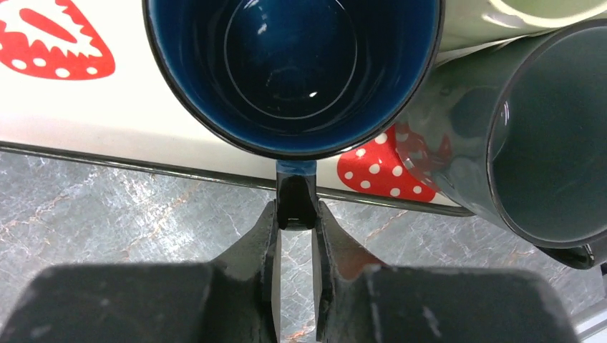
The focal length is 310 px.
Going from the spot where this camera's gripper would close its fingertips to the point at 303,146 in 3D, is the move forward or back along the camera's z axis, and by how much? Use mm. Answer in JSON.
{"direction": "back", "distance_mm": 45}

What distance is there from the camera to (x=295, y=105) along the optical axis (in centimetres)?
14.1

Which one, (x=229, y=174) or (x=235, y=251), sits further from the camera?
(x=229, y=174)

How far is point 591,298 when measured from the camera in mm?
270

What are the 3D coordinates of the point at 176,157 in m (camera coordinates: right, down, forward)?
(-0.072, -0.009, 0.176)

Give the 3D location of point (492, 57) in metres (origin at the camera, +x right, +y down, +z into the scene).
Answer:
(0.080, -0.049, 0.130)

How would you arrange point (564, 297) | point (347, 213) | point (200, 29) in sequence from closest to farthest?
point (200, 29) < point (347, 213) < point (564, 297)

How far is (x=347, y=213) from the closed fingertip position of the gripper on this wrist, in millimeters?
69

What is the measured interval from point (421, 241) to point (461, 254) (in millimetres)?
37

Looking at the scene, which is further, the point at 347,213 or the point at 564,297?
the point at 564,297

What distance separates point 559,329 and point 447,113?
0.132 m

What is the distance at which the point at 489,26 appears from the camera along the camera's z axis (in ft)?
0.360

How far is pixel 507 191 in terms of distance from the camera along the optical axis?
17.5 centimetres

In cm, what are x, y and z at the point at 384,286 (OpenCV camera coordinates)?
(0.9, 1.2, 3.3)

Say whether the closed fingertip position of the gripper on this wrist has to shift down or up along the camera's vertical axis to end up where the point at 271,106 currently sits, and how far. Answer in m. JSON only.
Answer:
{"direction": "up", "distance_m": 0.047}

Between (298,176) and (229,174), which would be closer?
(298,176)

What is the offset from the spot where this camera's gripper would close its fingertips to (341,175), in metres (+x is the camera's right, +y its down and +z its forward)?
(0.026, -0.015, 0.044)

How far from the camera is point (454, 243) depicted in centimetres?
23.1

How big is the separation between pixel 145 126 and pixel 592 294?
37.8 centimetres

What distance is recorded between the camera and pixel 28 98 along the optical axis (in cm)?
15.8

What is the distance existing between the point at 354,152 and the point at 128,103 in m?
0.134

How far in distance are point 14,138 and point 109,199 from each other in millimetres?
53

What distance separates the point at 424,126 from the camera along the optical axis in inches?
6.57

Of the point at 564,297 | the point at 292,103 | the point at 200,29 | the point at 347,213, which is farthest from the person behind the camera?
the point at 564,297

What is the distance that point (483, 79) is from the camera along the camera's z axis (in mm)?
126

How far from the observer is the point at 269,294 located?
6.5 cm

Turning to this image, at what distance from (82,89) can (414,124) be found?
18.2cm
